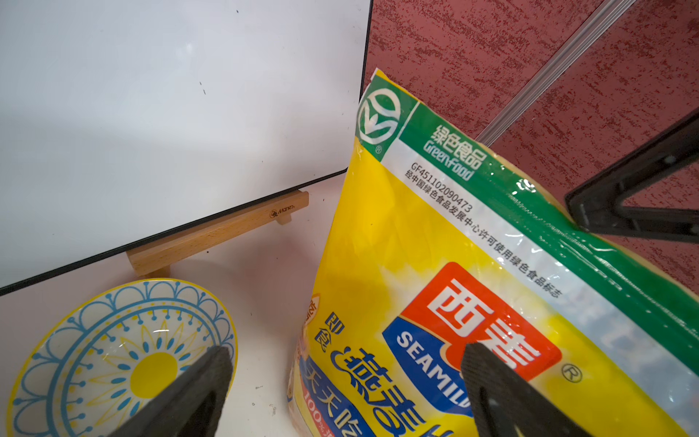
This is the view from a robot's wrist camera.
point column 389, row 70 depth value - 494 mm
point column 470, row 419 depth value - 130 mm
point column 204, row 90 depth value - 208 mm
point column 594, row 120 depth value - 540 mm
point column 94, row 177 depth value - 176 mm
point column 353, row 290 depth value - 156 mm
point column 541, row 31 depth - 522 mm
range point column 470, row 419 to point column 541, row 31 - 706 mm
